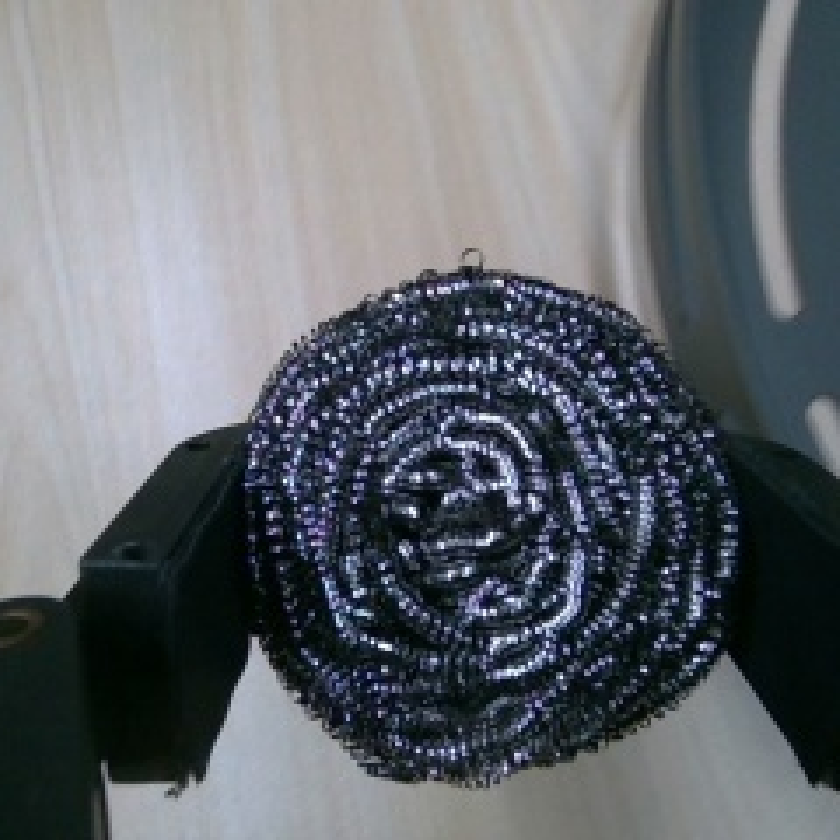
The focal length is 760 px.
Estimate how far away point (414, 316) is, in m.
0.075
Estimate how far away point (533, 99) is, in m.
0.199
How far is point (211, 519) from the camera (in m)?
0.074
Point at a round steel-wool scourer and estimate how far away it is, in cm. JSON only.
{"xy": [491, 498], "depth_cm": 7.0}
